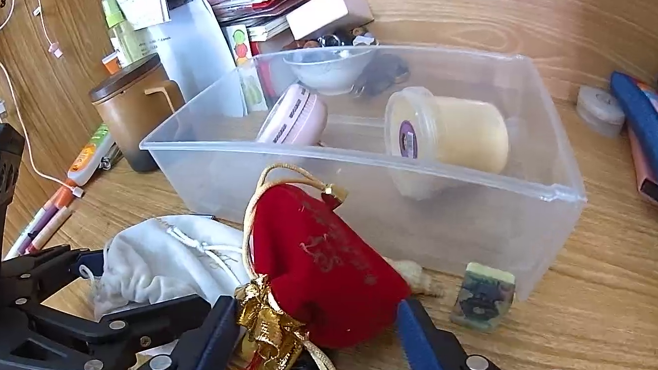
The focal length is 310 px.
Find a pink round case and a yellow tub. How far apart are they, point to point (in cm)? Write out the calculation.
Pink round case: pixel (293, 120), depth ≈ 18.0 cm
Yellow tub: pixel (450, 135), depth ≈ 14.5 cm
Offset across the image ≈ 8.6 cm
Depth offset = 18.0 - 14.5 = 3.5 cm
Straight-line distance = √(offset across the image² + depth offset²) = √(8.6² + 3.5²) = 9.3 cm
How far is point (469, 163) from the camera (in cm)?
15.3
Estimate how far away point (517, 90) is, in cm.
18.6
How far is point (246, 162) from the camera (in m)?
0.152
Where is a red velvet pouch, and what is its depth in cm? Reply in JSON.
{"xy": [326, 264], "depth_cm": 10.6}
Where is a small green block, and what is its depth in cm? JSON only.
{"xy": [482, 297], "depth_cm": 11.8}
